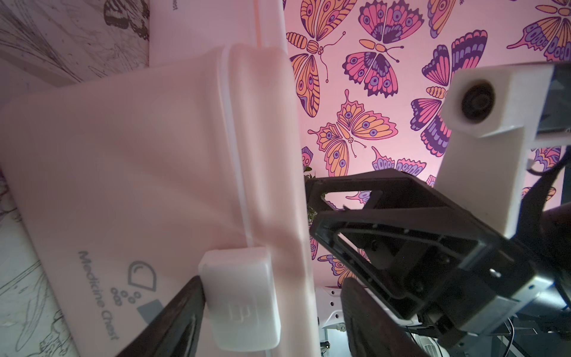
Q1. Tell me the distance from the camera to the spot at pixel x=241, y=227.
A1. 93 millimetres

Q2. Which one is closer up, the spot at pixel x=491, y=171 or the spot at pixel x=174, y=315?
A2. The spot at pixel x=174, y=315

Q3. distance camera the spot at pixel x=186, y=189
A3. 92 millimetres

Q4. In this image, is the spot at pixel x=255, y=242 over 190 millimetres away from the camera?
A4. No

Q5. Estimate the camera's range to the spot at pixel x=274, y=149.
A5. 85 millimetres

